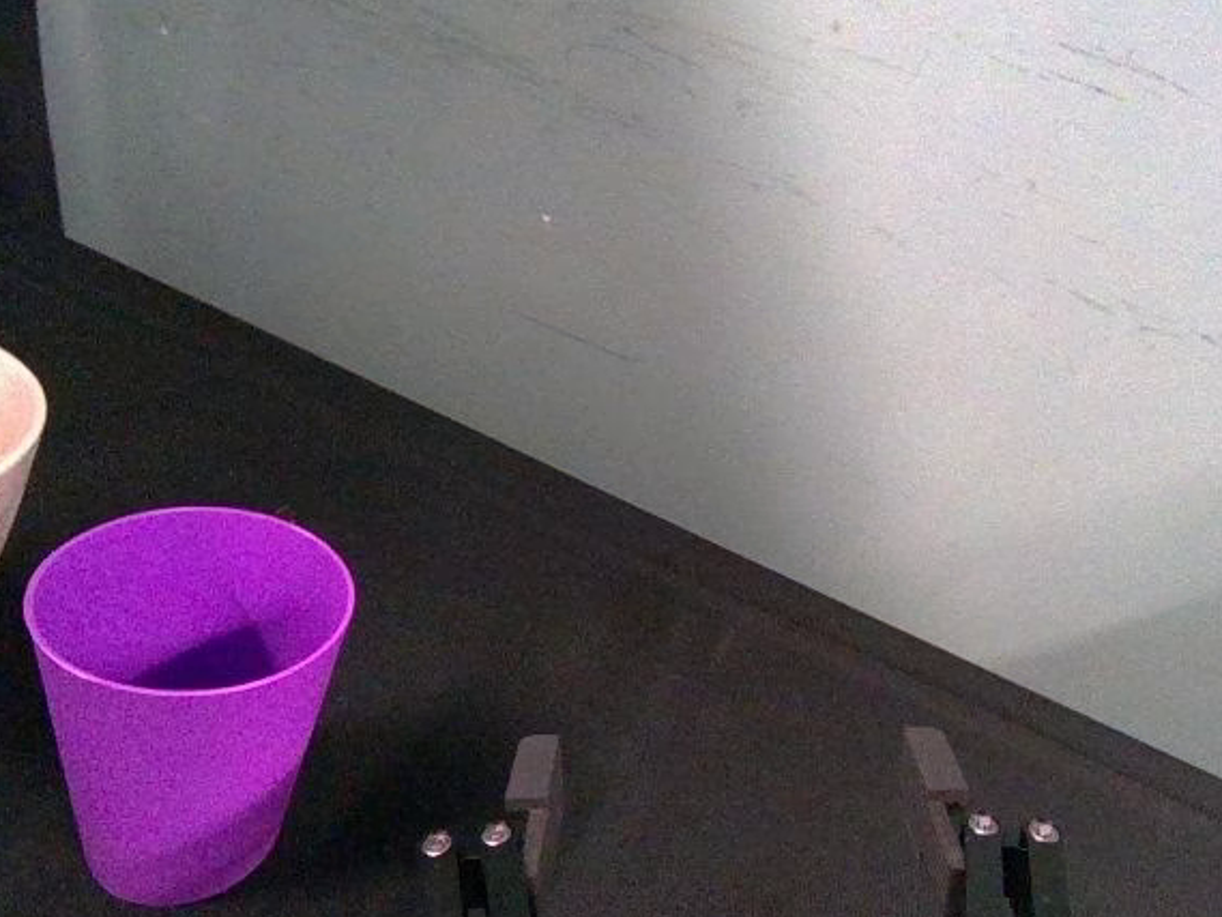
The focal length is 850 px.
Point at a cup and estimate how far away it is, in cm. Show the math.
Position in the image: (190, 628)
Edge pixels: (166, 509), (253, 865)
Size in pixels = sqrt((253 - 166)**2 + (865 - 509)**2) = 366 px
True size ~ 9.5 cm
Distance from the camera = focal length * true size / size in pixels = 850 * 9.5 / 366 = 22.1 cm
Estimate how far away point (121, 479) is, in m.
0.34
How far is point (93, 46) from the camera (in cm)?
82.1
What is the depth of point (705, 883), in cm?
27.0
